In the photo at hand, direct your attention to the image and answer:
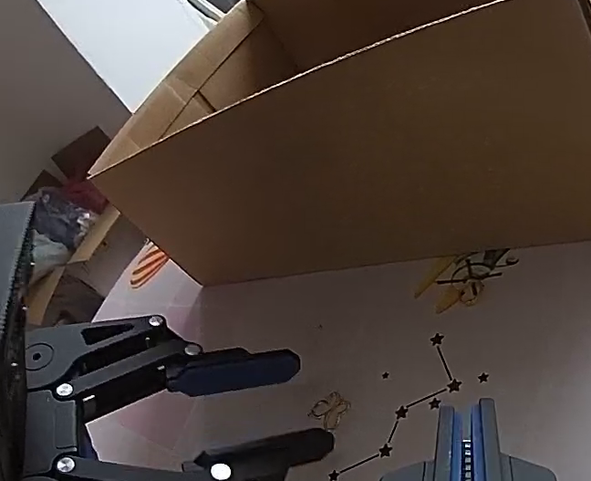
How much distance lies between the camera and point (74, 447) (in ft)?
0.638

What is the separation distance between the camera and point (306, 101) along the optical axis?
20.2 centimetres

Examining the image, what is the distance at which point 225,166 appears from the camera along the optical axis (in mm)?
256

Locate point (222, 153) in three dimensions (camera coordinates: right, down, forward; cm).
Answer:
(-3.4, -3.8, 24.7)

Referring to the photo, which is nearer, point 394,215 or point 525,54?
point 525,54

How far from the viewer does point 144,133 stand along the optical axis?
37.2 centimetres

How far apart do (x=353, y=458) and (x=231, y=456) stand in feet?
0.159

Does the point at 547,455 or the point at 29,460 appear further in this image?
the point at 29,460

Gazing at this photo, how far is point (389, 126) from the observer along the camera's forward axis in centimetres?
19.7

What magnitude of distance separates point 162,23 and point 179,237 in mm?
1012

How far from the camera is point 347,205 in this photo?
0.807 ft

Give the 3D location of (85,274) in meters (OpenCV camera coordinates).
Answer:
(-0.480, 0.064, 1.204)

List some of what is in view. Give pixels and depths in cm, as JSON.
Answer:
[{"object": "open cardboard box", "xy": [431, 113], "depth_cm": 18.3}]

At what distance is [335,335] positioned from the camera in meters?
0.262

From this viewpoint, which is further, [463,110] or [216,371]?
[216,371]

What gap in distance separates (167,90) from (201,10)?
1034 mm

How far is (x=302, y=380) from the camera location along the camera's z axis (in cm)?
26.0

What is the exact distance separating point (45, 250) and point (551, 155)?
124.9cm
